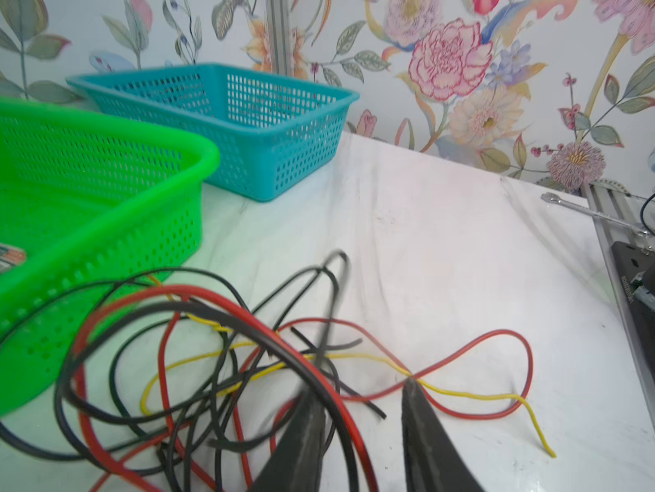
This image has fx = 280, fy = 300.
- which way does the perforated blue basket at (285, 134) need to move to get to the green basket at (88, 183)? left or right?
(A) right (B) left
- B
- So the gripper's too far from the perforated blue basket at (285, 134) — which way should it move in the image, up or down?
(A) down (B) up
- B
